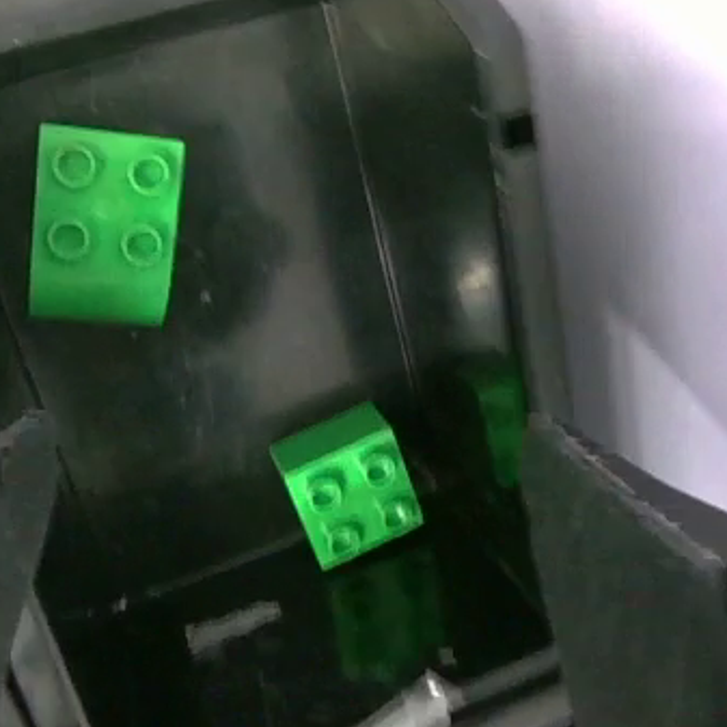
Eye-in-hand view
Where does the green square brick @ (108, 193) sit laterally compared with the fingertips? -> left: 42 millimetres
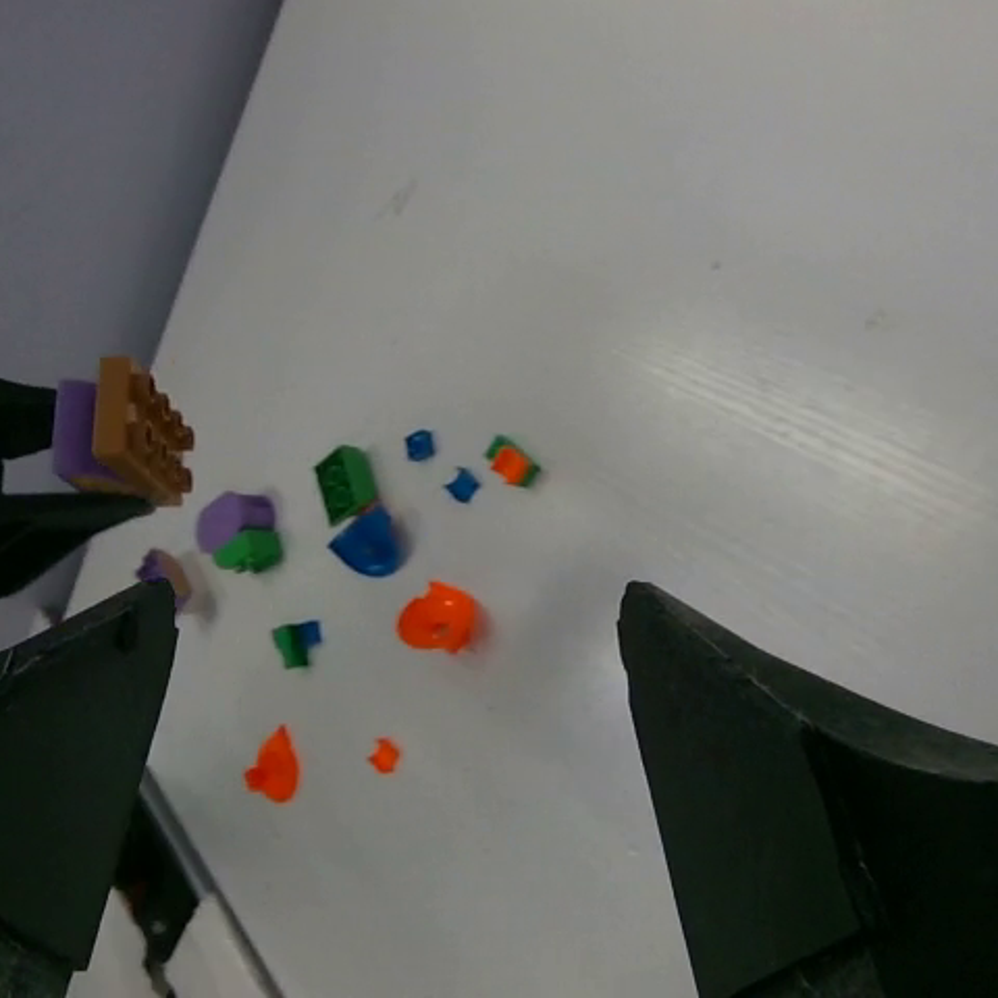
Where does the brown lego @ (142, 435) sit laterally compared with the fingertips? -> left: 82 millimetres
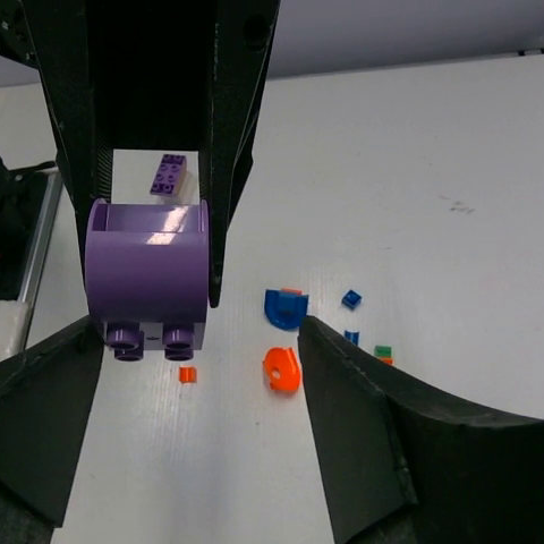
Where does the purple lego brick @ (146, 252) sit laterally compared with the fingertips? -> left: 13 millimetres
